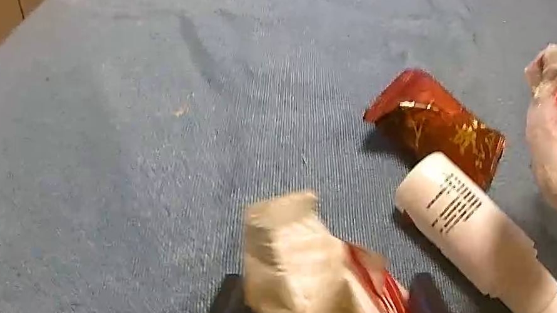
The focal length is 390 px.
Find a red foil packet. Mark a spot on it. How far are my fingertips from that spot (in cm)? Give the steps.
Where the fingertips would meet: pixel (328, 283), depth ≈ 13.1 cm
Red foil packet: pixel (438, 127), depth ≈ 16.5 cm
Forward = object depth − fingertip depth = 16.5 − 13.1 = 3.4 cm
Right of the fingertips ≈ 4.9 cm
Down from the fingertips ≈ -5.9 cm
Total distance = √(forward² + right² + down²) = √(3.4² + 4.9² + (-5.9)²) = 8.4 cm
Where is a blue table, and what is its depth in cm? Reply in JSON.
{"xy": [82, 143], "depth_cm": 16.0}
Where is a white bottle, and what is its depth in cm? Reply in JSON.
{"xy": [482, 243], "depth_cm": 13.6}
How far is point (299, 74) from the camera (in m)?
0.22
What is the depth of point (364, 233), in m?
0.16
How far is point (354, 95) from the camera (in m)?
0.21
